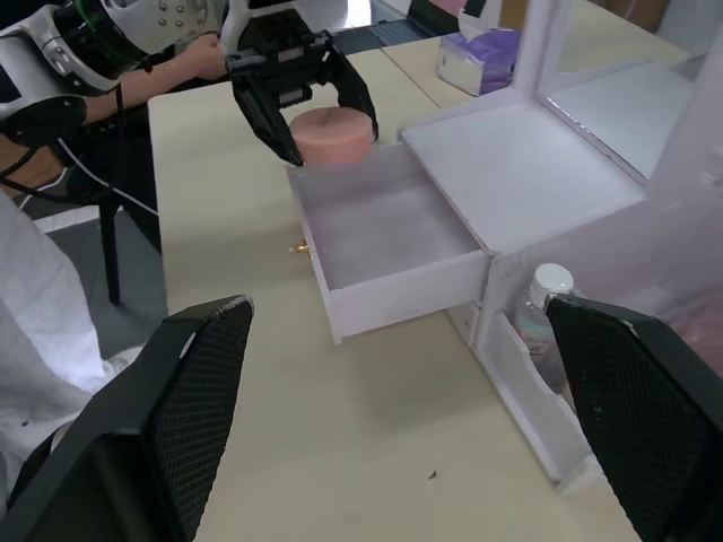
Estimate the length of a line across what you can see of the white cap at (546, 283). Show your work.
Real span: about 2.7 cm
Edges: (529, 294), (567, 271)
Span in the image = sqrt((567 - 529)^2 + (294 - 271)^2) = 44 px
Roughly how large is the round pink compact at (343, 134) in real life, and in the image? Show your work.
Real span: about 5.1 cm
Edges: (293, 136), (372, 134)
Span in the image = sqrt((372 - 293)^2 + (136 - 134)^2) = 79 px
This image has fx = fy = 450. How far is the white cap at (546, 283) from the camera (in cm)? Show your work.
Depth = focal length * real span / span in the image = 450 * 2.7 / 44 = 27.6 cm
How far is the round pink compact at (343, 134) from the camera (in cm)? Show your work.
Depth = focal length * real span / span in the image = 450 * 5.1 / 79 = 29.1 cm
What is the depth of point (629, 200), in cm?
28.3
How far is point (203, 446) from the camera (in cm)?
7.3
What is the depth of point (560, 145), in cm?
33.6
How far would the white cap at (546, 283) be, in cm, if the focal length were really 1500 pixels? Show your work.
Depth = focal length * real span / span in the image = 1500 * 2.7 / 44 = 92.0 cm
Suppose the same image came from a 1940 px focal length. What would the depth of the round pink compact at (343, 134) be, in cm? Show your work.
Depth = focal length * real span / span in the image = 1940 * 5.1 / 79 = 125.2 cm
